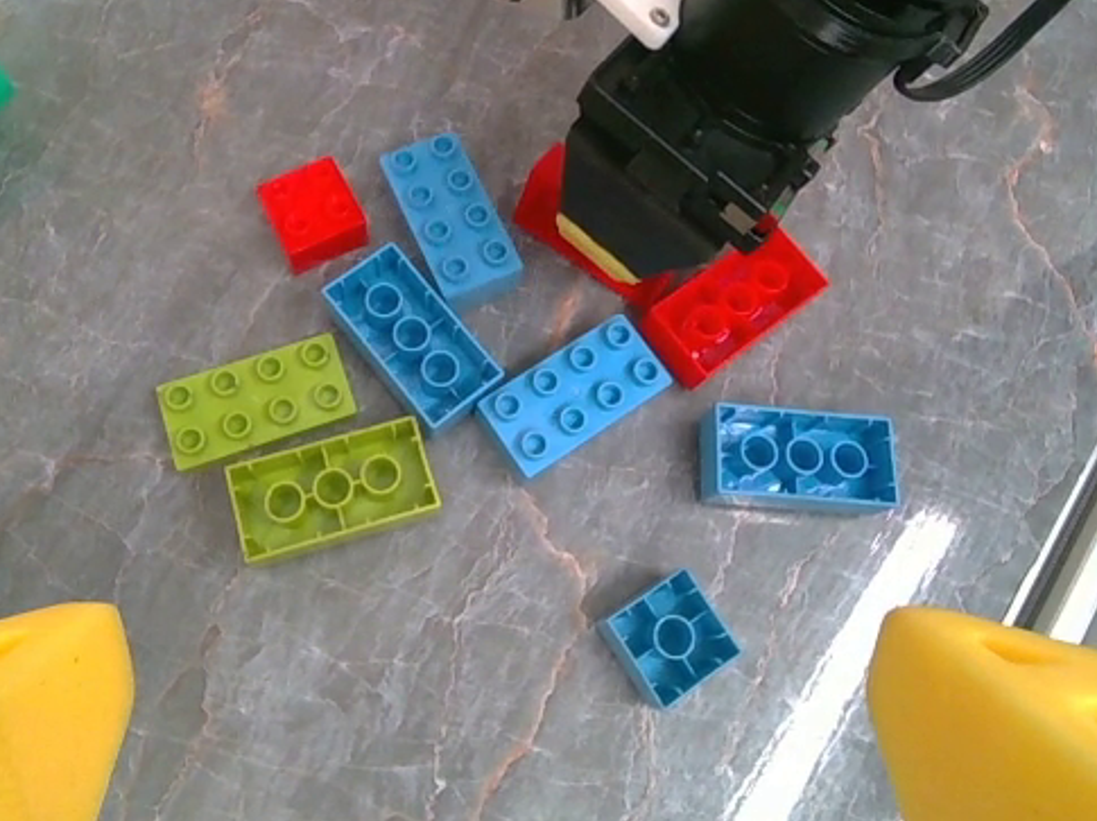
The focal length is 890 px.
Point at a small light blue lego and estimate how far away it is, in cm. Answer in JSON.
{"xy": [476, 263], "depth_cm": 32.2}
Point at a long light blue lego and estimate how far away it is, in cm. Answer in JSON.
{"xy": [595, 381], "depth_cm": 31.3}
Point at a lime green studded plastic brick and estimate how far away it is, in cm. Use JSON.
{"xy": [274, 394], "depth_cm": 31.1}
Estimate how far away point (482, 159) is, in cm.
36.4
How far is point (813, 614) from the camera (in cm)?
30.8
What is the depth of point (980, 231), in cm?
37.1
